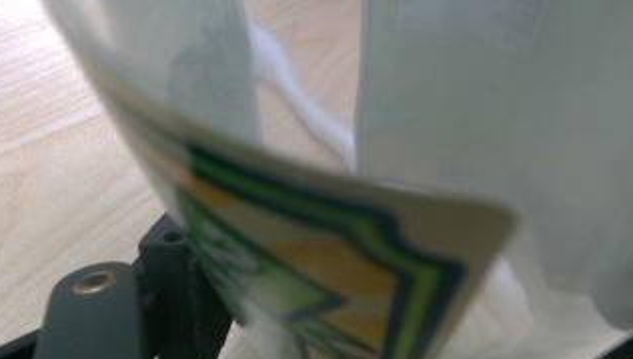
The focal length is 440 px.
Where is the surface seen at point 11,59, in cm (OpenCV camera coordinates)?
(-11.9, -4.7, 17.5)

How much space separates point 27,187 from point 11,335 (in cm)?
4.7

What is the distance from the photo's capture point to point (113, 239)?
133mm

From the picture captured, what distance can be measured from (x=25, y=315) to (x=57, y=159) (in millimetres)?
52

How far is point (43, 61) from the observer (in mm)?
175

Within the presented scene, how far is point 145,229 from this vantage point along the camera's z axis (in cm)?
13.6

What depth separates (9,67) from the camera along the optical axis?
172mm

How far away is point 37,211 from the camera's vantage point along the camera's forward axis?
5.40 inches

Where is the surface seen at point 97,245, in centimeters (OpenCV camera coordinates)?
(-6.4, 1.9, 13.2)

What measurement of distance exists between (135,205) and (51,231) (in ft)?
0.08

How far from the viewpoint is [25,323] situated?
11.8 centimetres

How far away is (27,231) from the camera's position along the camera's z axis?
133 mm

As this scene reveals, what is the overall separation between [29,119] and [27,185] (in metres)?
0.03

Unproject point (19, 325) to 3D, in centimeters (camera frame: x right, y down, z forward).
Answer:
(-7.6, 3.7, 11.8)

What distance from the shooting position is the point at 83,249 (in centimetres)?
13.1

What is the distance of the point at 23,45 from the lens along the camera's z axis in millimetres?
180

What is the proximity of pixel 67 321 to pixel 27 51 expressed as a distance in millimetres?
162
